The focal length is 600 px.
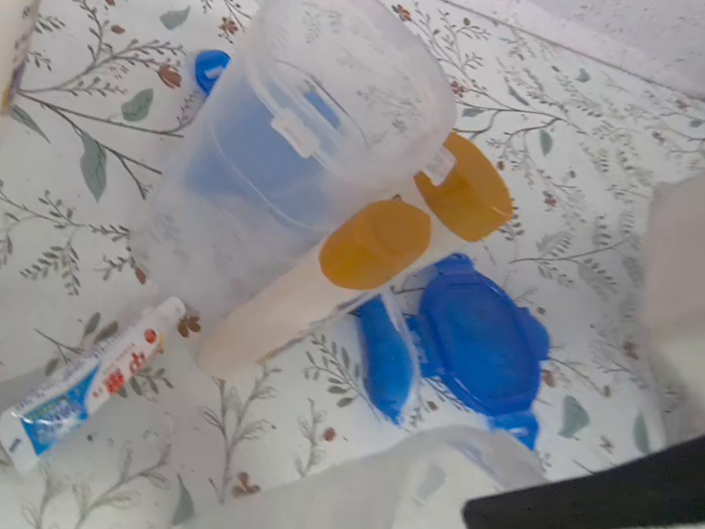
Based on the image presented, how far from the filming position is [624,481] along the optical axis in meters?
0.179

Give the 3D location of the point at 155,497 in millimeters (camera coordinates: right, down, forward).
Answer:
(-82, 92, 243)

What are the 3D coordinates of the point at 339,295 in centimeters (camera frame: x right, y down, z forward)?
(-0.7, 1.0, 22.7)

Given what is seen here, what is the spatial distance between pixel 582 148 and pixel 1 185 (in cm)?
47.7

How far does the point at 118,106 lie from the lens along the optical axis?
1.024ft

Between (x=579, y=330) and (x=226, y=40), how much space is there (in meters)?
0.293

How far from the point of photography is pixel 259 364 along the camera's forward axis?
0.302 metres

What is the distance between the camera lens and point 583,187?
557 millimetres

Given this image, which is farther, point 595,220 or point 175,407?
point 595,220

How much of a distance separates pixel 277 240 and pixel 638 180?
457 millimetres

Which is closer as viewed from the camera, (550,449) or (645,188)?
(550,449)

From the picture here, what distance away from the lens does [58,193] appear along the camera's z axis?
268 mm

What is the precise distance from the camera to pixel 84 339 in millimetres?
249

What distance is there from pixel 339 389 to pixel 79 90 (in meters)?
0.204

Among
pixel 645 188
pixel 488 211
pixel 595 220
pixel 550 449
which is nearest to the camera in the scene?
pixel 488 211

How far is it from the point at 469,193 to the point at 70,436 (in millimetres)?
184

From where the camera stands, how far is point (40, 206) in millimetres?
260

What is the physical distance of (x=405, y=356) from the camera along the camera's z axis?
13.42 inches

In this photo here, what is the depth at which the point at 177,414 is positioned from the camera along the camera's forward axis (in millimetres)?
264

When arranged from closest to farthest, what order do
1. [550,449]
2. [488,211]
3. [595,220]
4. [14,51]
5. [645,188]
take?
1. [14,51]
2. [488,211]
3. [550,449]
4. [595,220]
5. [645,188]

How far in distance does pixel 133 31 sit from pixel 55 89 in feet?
0.232

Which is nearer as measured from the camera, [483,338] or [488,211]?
[488,211]

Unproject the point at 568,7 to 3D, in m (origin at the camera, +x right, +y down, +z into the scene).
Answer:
(0.194, -0.236, 0.689)
